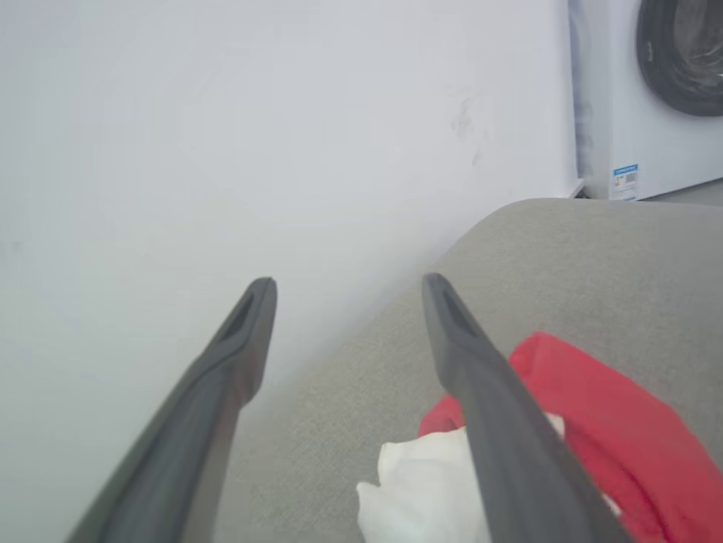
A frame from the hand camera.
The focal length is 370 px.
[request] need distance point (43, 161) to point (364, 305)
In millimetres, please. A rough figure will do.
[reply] 473
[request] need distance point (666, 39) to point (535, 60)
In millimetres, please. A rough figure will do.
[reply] 336
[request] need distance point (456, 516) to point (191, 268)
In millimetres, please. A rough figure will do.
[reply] 405
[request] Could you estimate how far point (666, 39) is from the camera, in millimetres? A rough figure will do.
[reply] 857
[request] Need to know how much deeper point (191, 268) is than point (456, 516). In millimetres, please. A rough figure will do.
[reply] 276
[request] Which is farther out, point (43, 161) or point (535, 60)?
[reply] point (535, 60)
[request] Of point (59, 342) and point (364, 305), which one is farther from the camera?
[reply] point (364, 305)
